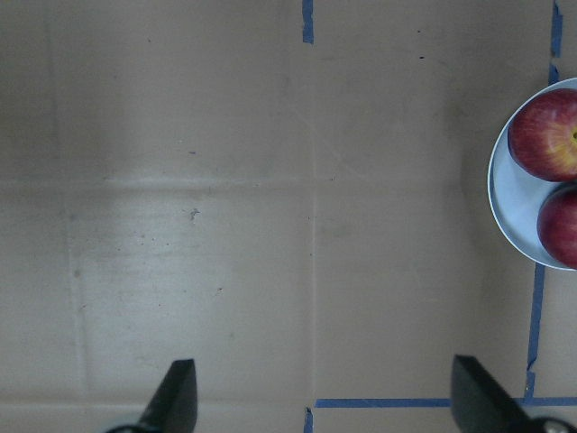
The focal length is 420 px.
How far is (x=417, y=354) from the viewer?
0.443 meters

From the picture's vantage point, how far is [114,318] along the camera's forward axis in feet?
1.446

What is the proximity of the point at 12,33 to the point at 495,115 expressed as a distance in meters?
0.471

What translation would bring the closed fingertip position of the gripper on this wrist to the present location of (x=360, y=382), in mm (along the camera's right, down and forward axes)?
(63, 119, 288)

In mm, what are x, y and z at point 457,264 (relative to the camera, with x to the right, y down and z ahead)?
(171, 48, 427)

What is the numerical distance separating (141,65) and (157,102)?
3.7 centimetres

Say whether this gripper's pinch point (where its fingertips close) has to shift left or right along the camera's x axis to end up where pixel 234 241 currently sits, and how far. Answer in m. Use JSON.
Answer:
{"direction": "left", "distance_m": 0.068}

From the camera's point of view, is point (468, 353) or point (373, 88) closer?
point (373, 88)

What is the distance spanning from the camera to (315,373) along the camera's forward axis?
1.468ft

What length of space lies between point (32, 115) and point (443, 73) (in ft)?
1.314

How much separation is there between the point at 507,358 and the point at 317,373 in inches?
7.92

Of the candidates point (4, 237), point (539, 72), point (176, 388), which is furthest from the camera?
point (4, 237)

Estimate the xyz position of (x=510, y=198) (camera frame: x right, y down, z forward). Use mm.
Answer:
(216, -19, 408)

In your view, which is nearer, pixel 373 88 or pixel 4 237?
pixel 373 88

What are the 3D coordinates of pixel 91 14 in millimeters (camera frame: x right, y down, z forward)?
(-187, -192, 394)

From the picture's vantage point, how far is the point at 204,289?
0.435 metres

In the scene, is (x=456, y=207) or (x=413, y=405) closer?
(x=456, y=207)

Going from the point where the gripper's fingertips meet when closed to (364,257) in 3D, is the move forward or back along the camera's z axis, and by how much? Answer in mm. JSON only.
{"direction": "forward", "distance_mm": 267}

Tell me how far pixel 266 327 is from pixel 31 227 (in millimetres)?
262

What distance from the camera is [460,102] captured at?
402mm

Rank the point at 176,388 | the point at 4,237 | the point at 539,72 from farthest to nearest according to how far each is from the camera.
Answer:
the point at 4,237 > the point at 539,72 > the point at 176,388

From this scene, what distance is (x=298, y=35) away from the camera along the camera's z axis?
0.395 m

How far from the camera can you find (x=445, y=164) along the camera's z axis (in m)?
0.412

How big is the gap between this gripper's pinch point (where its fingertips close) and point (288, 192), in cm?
27.1

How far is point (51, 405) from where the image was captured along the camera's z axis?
1.498 ft

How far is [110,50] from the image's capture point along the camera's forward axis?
1.309 feet

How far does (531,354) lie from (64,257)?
0.499 meters
